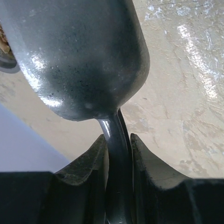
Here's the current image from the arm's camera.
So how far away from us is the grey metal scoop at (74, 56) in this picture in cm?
8.8 cm.
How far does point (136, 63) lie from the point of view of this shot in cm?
9.7 cm.
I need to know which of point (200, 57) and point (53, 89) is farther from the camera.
Point (200, 57).
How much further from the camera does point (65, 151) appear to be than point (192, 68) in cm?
47.3 cm.
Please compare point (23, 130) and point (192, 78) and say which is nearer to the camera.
Point (192, 78).
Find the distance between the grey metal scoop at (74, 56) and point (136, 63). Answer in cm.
2.9 cm.
